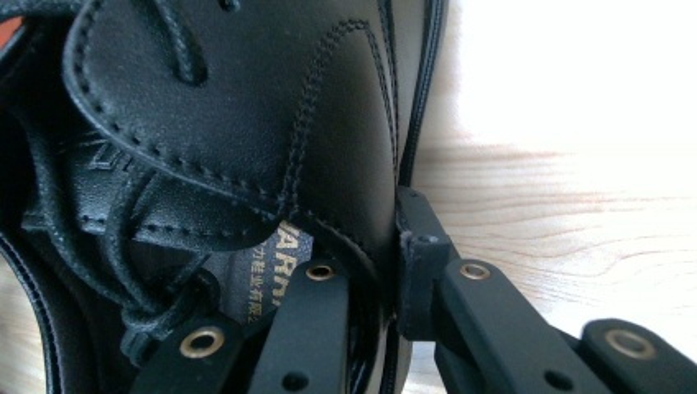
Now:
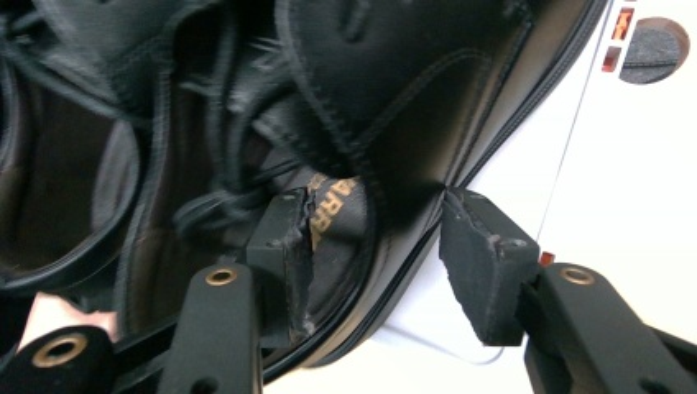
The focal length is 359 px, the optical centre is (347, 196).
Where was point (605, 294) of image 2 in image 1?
on the gripper
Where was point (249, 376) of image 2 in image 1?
on the gripper
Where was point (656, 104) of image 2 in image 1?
out of view
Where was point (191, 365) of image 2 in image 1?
on the gripper
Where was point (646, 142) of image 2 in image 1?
out of view
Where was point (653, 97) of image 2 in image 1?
out of view
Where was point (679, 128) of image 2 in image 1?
out of view
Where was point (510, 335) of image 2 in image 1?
on the gripper
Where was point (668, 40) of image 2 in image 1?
out of view
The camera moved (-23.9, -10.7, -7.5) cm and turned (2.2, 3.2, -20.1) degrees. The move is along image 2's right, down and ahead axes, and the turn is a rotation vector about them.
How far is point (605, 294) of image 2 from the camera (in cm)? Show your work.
Match in image 1: it moves with the camera, so can't triangulate
Estimated depth ≈ 6.6 cm
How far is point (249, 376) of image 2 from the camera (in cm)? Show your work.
Match in image 1: it moves with the camera, so can't triangulate
Estimated depth ≈ 5.2 cm
